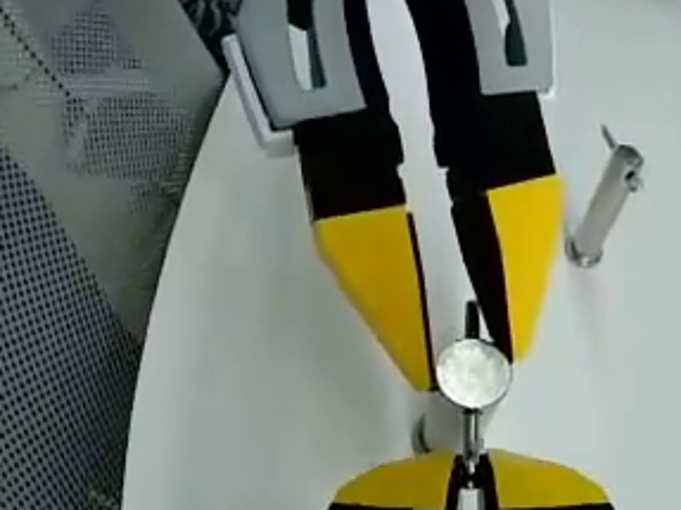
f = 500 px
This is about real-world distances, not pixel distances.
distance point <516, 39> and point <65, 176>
8.0 inches

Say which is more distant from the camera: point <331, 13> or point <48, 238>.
point <48, 238>

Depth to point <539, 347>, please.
7.4 inches

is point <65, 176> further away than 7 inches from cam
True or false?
true

